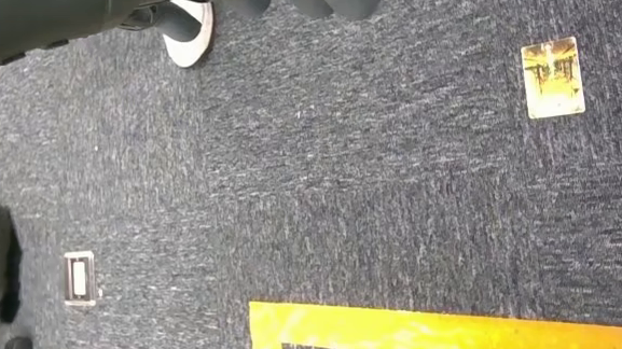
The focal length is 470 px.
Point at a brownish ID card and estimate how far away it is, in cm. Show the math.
Position in the image: (554, 89)
Opposite edges: (548, 42), (557, 116)
Span in the image = sqrt((557 - 548)**2 + (116 - 42)**2) = 75 px
Actual span ~ 8.6 cm
Distance = focal length * actual span / span in the image = 470 * 8.6 / 75 = 53.9 cm
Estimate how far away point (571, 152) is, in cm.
51.2
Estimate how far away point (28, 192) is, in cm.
123.4
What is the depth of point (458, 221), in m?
0.581
